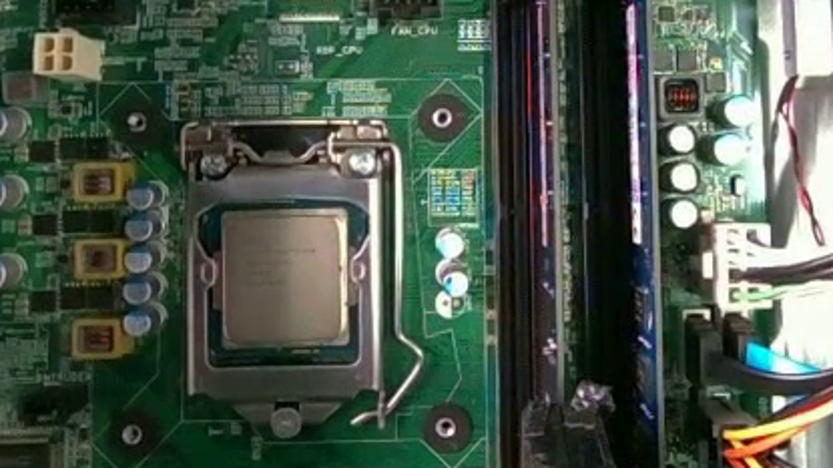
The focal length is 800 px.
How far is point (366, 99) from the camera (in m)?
0.20
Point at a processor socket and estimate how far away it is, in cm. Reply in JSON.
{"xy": [286, 260], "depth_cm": 18.9}
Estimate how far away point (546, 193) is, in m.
0.19
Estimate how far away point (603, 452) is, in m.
0.13
